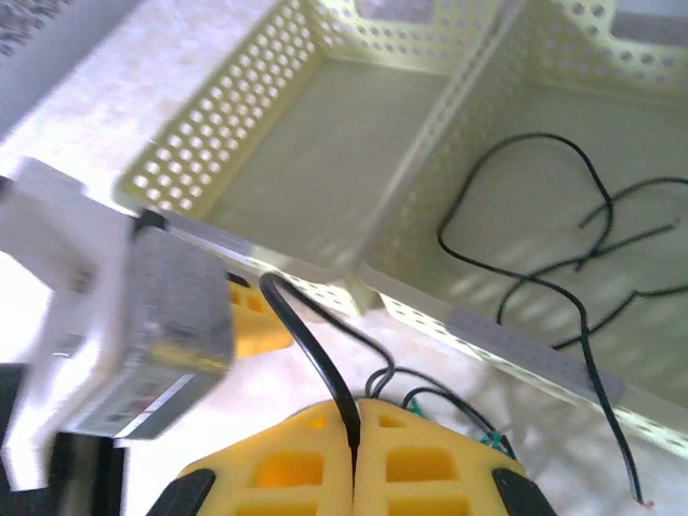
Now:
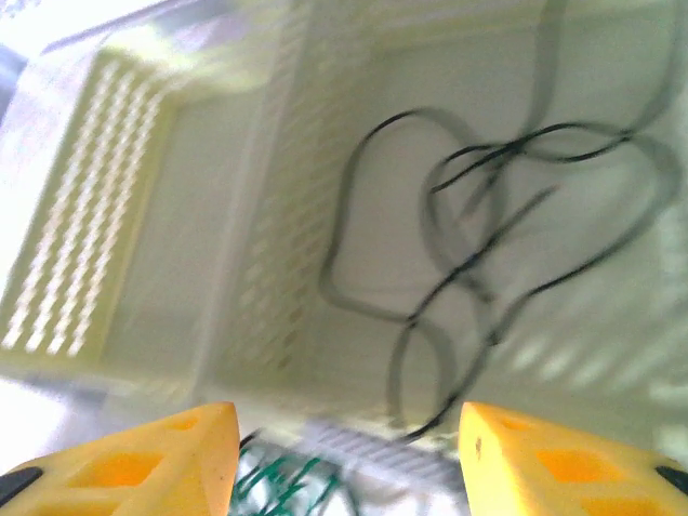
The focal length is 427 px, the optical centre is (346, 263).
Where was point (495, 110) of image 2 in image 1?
[621, 157]
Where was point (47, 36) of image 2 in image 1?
out of view
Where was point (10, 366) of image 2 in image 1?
[141, 201]
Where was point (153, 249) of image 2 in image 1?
[270, 163]
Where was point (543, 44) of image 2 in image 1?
[674, 122]
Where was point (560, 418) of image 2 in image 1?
[622, 396]
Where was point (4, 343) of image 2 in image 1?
[136, 181]
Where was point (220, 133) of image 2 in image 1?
[363, 92]
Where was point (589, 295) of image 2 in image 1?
[667, 313]
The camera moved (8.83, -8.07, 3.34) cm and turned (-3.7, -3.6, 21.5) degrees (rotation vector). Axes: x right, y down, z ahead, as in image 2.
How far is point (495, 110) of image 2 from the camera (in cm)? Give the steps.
Match in image 1: (621, 157)
Lens distortion: small
Without the rotation = (621, 157) rotated by (3.7, 3.6, -21.5) degrees = (600, 17)
Parallax in x = 600 - 495 = 105 px
Pixels from centre = 600 - 346 = 254 px
Depth = (focal length · move right - pixels from centre · move ahead) / parallax = (427 · 8.83 - 254 · 3.34) / 105 = (3770.41 - 848.36) / 105 = 2922.05 / 105 = 27.8 cm
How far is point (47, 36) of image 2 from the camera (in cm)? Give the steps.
Match in image 1: out of view, so can't triangulate
Depth by eye ≈ 61.0 cm
